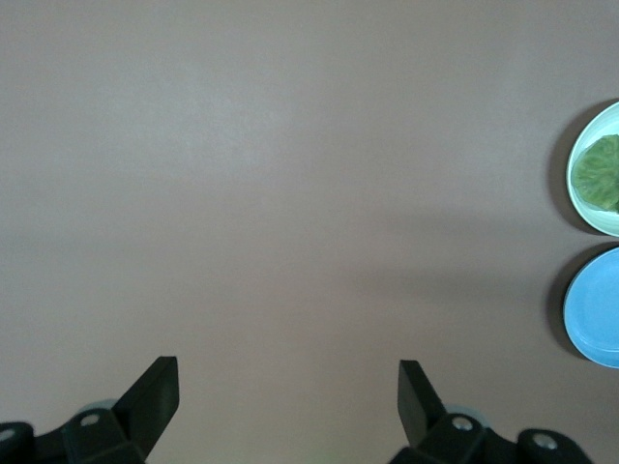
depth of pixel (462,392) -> Approximately 620 millimeters
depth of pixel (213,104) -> Approximately 553 millimeters
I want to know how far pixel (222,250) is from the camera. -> Approximately 592 millimeters
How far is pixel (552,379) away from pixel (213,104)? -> Approximately 694 millimeters
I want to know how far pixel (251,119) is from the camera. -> Approximately 555 millimeters
